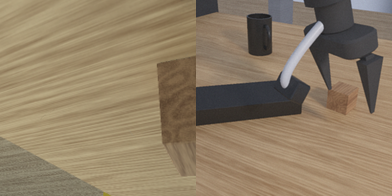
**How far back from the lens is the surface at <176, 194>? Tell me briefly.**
Somewhere near 37.5 centimeters.

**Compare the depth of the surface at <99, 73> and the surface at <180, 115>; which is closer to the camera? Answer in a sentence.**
The surface at <180, 115> is the nearer one.

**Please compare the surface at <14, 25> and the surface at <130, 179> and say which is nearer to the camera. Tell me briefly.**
Closer: the surface at <14, 25>

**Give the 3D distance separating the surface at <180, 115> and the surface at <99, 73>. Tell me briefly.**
5.1 centimeters or so.

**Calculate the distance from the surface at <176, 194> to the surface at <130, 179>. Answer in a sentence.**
My estimate is 7.2 centimeters.

